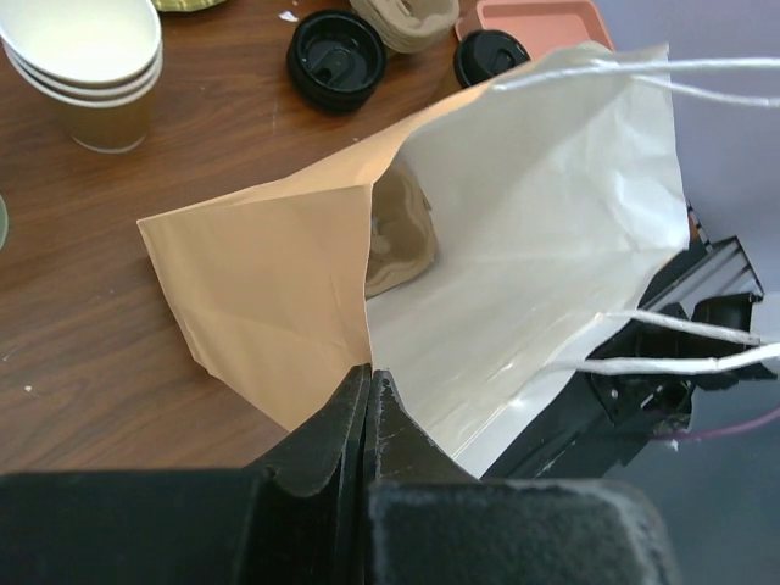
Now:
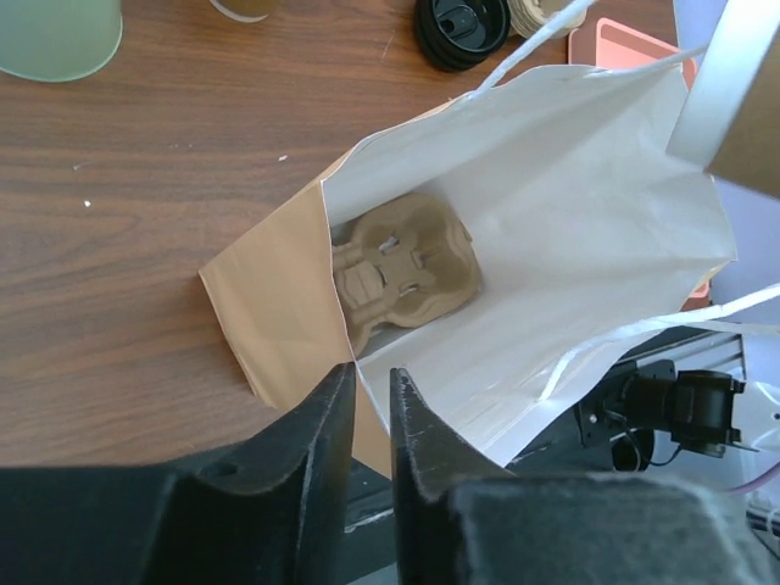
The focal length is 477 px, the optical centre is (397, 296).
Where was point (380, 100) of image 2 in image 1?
[286, 169]
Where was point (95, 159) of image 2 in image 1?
[22, 342]
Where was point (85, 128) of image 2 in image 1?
[3, 317]
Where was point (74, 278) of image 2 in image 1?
[40, 465]
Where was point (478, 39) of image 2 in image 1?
[360, 74]
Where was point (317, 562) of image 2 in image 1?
on the gripper
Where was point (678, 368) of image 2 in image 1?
[688, 305]
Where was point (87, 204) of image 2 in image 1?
[28, 388]
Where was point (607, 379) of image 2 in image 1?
[617, 347]
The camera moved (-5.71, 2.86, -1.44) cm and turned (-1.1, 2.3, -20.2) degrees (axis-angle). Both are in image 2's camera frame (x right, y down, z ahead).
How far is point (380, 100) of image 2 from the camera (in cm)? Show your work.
In image 1: (286, 169)
Lens distortion: small
Without the rotation = (286, 169) rotated by (1.1, -2.3, 20.2) degrees = (319, 124)
Parallax in x = 319 - 380 = -61 px
Pixels from centre = 319 - 397 = -78 px
Depth = (focal length * move right - pixels from centre * move ahead) / parallax = (477 * (-5.71) - (-78) * (-1.44)) / (-61) = (-2723.67 - 112.32) / (-61) = -2835.99 / (-61) = 46.5 cm
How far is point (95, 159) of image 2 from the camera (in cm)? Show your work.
In image 1: (22, 342)
Lens distortion: small
Without the rotation = (22, 342) rotated by (1.1, -2.3, 20.2) degrees = (-1, 194)
Parallax in x = -1 - 95 = -96 px
Pixels from centre = -1 - 397 = -398 px
Depth = (focal length * move right - pixels from centre * move ahead) / parallax = (477 * (-5.71) - (-398) * (-1.44)) / (-96) = (-2723.67 - 573.12) / (-96) = -3296.79 / (-96) = 34.3 cm
